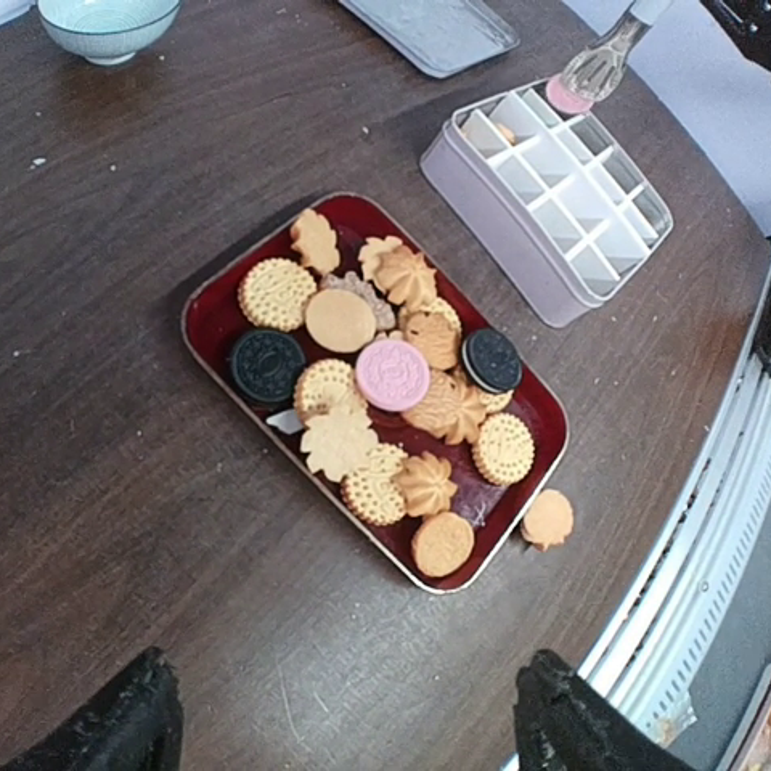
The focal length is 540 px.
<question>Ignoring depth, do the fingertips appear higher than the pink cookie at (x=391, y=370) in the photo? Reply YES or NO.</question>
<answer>NO</answer>
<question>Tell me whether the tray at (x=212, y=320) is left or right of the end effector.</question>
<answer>Left</answer>
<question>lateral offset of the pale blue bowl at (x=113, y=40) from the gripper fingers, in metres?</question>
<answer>Left: 0.164 m</answer>
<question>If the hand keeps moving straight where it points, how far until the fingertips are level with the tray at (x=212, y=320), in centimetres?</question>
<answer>Around 24.5 cm</answer>
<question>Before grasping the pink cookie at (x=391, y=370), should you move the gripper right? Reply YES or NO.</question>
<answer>YES</answer>
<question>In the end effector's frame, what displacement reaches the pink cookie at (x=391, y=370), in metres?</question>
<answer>Right: 0.025 m; down: 0.028 m; forward: 0.236 m</answer>
